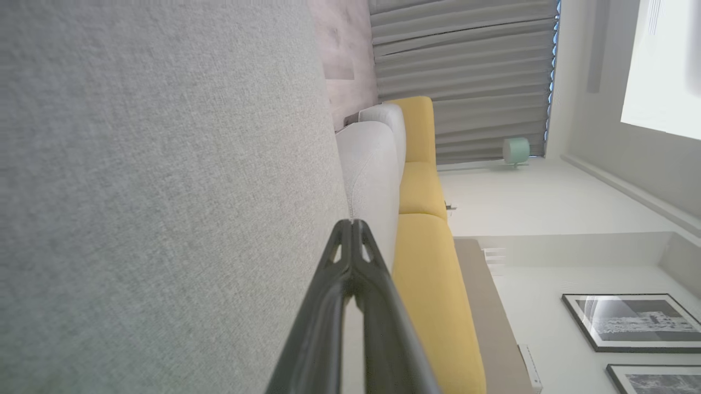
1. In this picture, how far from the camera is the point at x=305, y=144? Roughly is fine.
27 centimetres
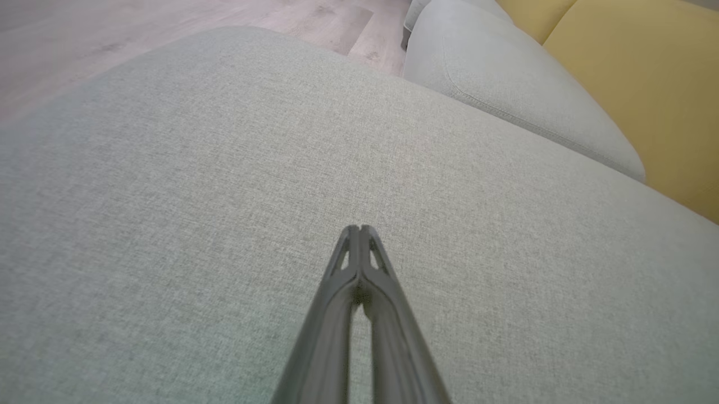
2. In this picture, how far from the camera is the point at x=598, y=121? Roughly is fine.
64 centimetres
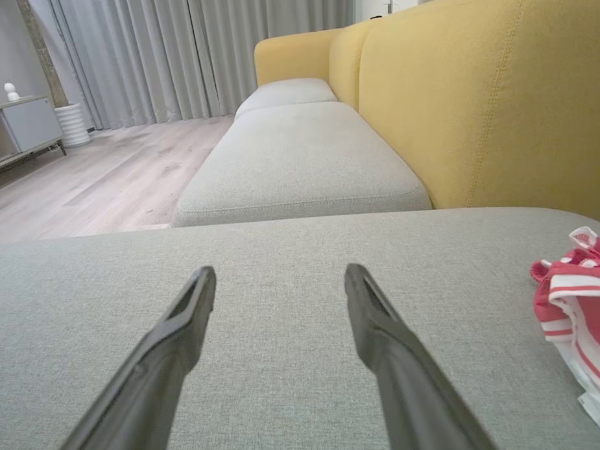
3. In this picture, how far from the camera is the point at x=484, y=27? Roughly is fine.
55 centimetres
